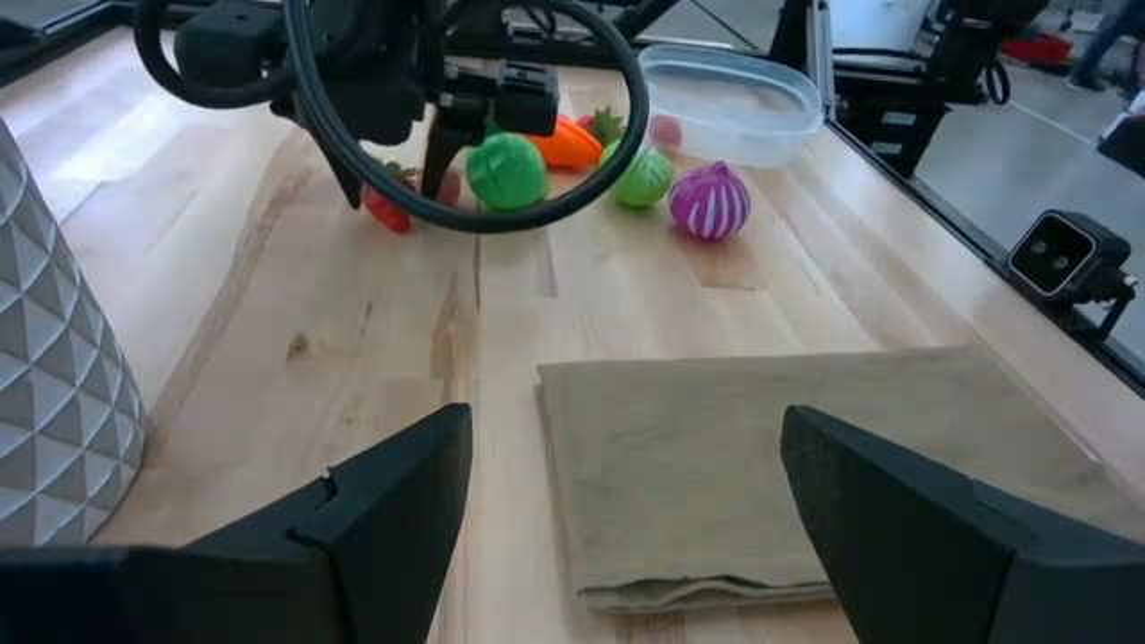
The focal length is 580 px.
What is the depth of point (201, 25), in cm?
24.3
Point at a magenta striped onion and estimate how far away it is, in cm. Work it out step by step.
Position in the image: (709, 203)
Endpoints: (674, 221), (745, 186)
Size in pixels = √((745 - 674)² + (221 - 186)²) = 79 px
Real size ≈ 4.9 cm
Depth = focal length × real size / size in pixels = 580 × 4.9 / 79 = 36.0 cm
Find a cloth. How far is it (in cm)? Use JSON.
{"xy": [686, 539], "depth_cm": 21.3}
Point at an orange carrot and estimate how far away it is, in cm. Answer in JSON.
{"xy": [569, 149], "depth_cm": 42.5}
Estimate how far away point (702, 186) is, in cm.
36.6
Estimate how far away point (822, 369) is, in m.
0.298
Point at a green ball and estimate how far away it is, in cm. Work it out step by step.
Position in the image: (507, 172)
Endpoints: (467, 171), (546, 171)
Size in pixels = 546 - 467 = 79 px
Real size ≈ 5.0 cm
Depth = focal length × real size / size in pixels = 580 × 5.0 / 79 = 36.7 cm
